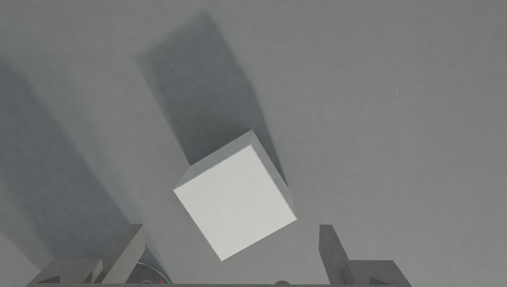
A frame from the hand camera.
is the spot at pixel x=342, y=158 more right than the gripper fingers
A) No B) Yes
B
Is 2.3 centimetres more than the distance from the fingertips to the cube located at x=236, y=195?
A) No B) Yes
A
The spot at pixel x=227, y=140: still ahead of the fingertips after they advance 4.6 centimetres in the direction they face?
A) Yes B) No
A
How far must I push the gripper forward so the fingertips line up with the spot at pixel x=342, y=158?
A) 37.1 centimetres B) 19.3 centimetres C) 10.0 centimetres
C
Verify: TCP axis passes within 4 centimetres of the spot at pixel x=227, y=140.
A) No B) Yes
B
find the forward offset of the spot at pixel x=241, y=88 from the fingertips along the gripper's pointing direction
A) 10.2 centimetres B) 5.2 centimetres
A
